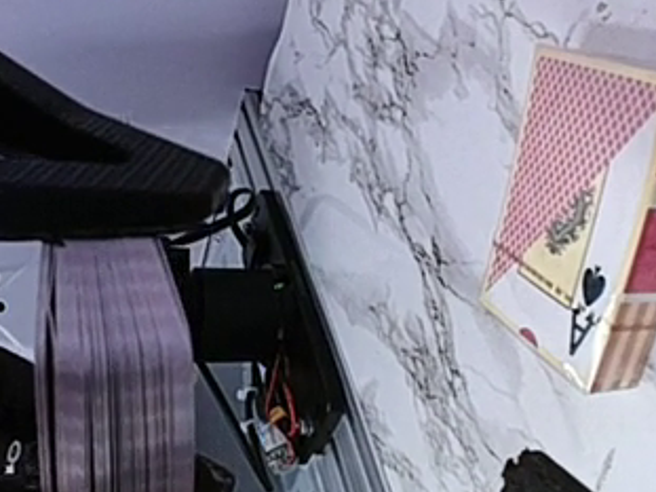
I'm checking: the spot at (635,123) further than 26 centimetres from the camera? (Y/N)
N

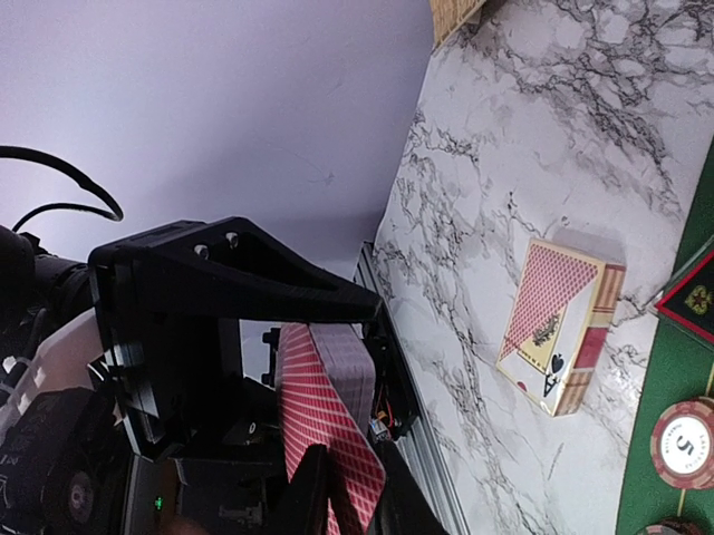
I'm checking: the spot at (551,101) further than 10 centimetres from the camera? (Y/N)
Y

